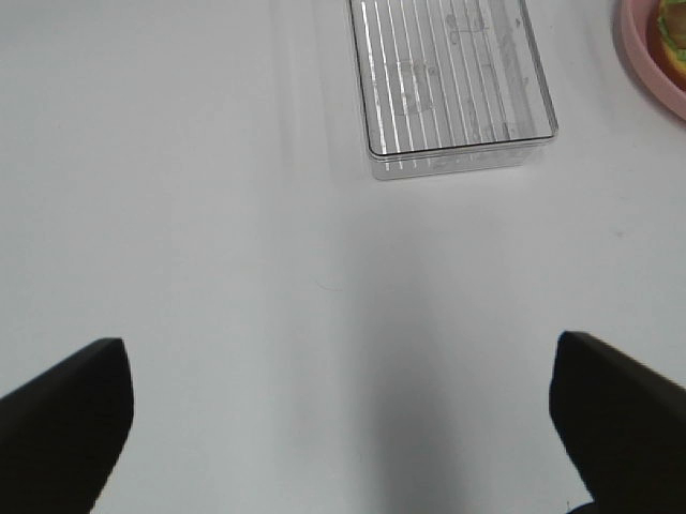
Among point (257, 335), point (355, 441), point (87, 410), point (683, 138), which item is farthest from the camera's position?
point (683, 138)

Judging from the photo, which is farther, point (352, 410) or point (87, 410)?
point (352, 410)

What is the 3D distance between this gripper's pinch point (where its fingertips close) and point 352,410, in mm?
245

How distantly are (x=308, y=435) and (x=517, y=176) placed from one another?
24.3cm

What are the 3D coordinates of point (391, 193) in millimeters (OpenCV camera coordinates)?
(39, -31, 405)

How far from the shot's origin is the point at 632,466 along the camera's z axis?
93 mm

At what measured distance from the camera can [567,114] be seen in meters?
0.425

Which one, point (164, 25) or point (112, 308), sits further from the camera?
point (164, 25)

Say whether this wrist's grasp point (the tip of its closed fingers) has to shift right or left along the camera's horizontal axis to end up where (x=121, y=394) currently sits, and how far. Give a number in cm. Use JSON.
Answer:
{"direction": "left", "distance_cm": 4.7}

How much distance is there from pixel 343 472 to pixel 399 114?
0.882 feet

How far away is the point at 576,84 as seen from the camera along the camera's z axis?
0.433 meters

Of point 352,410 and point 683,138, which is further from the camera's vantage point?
point 683,138

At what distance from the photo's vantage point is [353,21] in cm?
40.3

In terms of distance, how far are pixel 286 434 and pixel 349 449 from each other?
0.042 metres

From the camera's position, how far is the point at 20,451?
0.082 m

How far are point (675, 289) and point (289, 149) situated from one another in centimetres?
29.8

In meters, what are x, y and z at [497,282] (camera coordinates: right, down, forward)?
(0.112, 0.035, 0.380)

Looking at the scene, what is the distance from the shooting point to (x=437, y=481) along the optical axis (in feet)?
1.095

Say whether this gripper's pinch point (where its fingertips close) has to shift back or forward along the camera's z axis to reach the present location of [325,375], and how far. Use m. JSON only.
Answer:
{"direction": "forward", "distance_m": 0.238}

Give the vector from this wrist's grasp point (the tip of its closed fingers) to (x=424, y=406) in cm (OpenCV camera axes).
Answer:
(5.5, 8.2, 23.0)

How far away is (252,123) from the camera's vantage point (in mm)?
427

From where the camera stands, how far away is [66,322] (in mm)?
376

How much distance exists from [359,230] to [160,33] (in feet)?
0.808

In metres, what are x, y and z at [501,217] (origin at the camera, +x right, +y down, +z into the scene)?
(0.120, -0.012, 0.397)

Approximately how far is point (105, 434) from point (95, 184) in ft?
1.128

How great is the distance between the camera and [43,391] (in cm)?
9.2

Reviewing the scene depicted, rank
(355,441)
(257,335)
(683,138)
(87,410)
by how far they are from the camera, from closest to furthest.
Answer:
(87,410) < (355,441) < (257,335) < (683,138)
